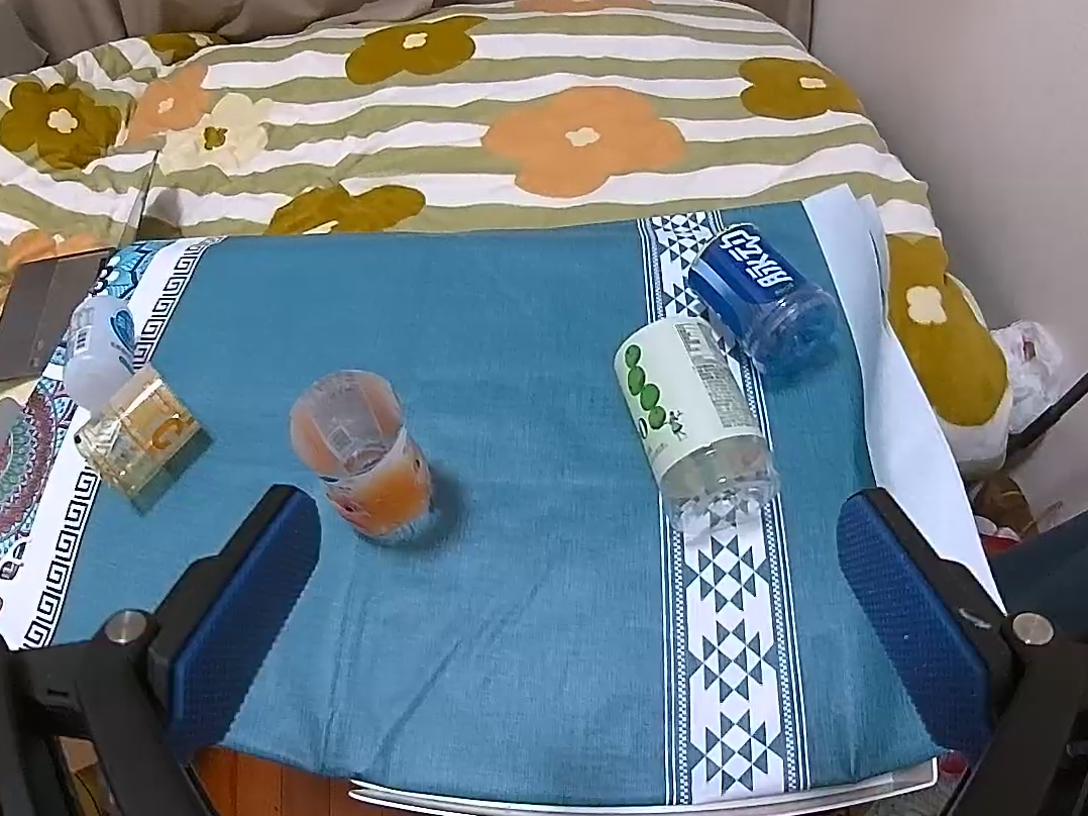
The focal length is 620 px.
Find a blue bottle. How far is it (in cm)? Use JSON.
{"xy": [753, 292], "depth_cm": 36.9}
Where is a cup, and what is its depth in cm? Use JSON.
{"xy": [349, 433], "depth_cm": 27.4}
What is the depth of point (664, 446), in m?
0.311
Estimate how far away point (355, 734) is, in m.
0.253
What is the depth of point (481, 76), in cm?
101.6
